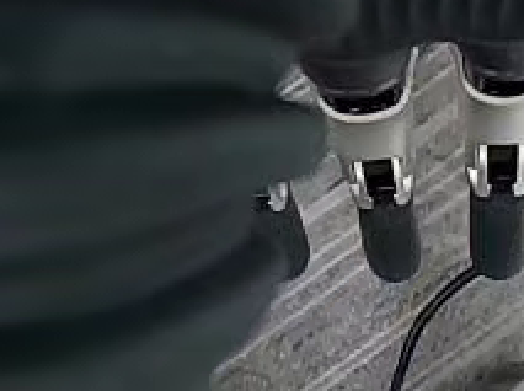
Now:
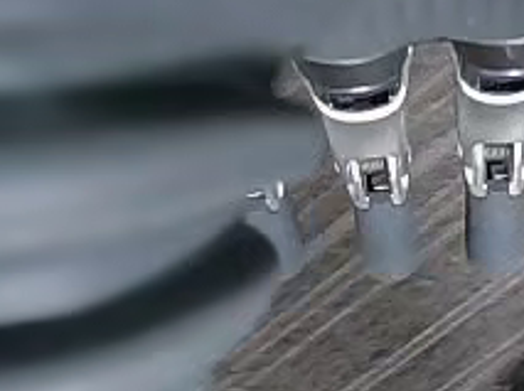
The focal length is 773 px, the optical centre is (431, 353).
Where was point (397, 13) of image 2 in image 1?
on the gripper
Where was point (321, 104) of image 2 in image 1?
on the gripper
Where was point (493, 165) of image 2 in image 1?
on the gripper
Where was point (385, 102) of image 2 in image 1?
on the gripper
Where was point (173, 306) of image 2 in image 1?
on the gripper
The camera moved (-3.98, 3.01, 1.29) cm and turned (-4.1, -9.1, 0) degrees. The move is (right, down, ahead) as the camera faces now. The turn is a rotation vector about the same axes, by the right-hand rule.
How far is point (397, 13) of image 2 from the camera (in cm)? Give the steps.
In image 1: it moves with the camera, so can't triangulate
Depth by eye ≈ 7.0 cm
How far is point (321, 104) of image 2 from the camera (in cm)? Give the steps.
In image 1: it moves with the camera, so can't triangulate
Depth by eye ≈ 14.5 cm
